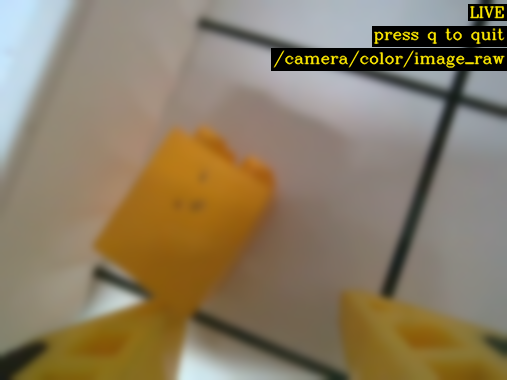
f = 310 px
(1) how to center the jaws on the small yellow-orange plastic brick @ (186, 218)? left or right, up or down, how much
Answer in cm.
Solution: 2 cm left and 3 cm up
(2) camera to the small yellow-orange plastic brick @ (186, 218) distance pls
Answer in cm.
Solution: 8 cm
